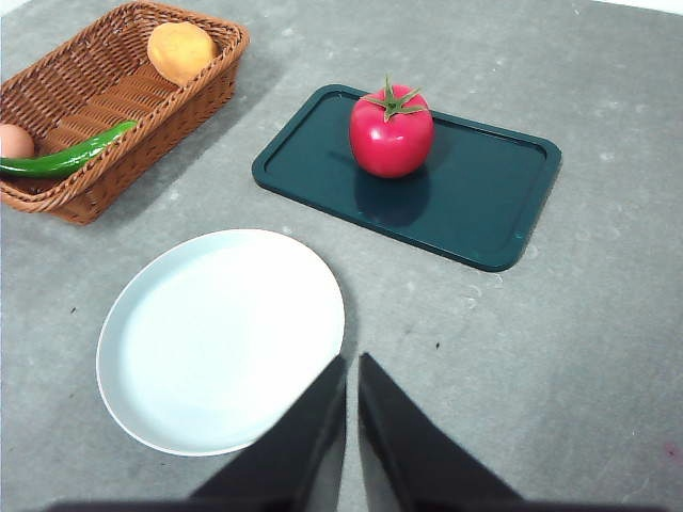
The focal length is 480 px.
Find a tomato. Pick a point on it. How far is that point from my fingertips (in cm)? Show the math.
Where the fingertips would meet: at (353, 369), depth ≈ 12.3 cm
Tomato: at (391, 134), depth ≈ 40.5 cm
Forward = object depth - fingertip depth = 40.5 - 12.3 = 28.2 cm
Right of the fingertips ≈ 3.4 cm
Down from the fingertips ≈ -13.1 cm
Distance = √(forward² + right² + down²) = √(28.2² + 3.4² + (-13.1)²) = 31.3 cm
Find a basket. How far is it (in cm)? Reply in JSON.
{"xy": [106, 107], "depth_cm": 54.8}
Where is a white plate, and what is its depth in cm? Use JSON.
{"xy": [219, 336], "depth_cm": 37.3}
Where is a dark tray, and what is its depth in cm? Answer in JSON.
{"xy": [490, 203], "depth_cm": 43.1}
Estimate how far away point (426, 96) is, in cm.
53.1
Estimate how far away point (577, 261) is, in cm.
39.4
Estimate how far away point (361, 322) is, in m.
0.377
